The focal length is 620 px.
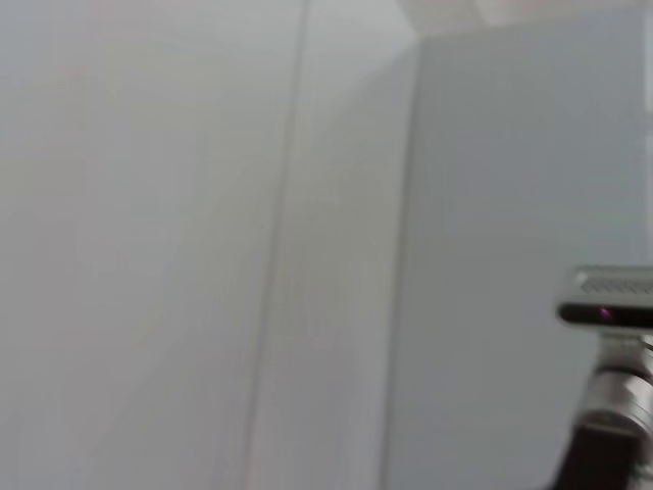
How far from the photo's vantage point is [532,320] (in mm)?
973

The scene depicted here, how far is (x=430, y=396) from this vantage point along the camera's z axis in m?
1.02

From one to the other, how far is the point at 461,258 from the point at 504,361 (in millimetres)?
183

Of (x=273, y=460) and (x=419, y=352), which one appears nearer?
(x=273, y=460)

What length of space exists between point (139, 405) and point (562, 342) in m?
0.66

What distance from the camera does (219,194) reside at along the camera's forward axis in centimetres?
65.6

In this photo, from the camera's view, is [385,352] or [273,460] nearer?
[273,460]

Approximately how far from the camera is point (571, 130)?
3.340 feet

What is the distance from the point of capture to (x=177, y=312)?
0.59 meters

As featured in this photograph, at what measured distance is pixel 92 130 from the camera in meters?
0.51

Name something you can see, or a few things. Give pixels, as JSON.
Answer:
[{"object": "metal fitting", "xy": [612, 307]}]

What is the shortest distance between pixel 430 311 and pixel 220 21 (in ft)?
1.97

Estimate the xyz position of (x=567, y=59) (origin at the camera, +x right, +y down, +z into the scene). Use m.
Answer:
(0.416, -0.316, 1.052)

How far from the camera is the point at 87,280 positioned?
50.2 cm

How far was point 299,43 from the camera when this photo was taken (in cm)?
80.4

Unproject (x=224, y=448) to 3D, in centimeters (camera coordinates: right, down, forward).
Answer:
(-10.0, 21.1, 65.7)

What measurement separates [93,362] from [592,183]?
79.8 centimetres

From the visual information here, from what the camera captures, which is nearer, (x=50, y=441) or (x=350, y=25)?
(x=50, y=441)
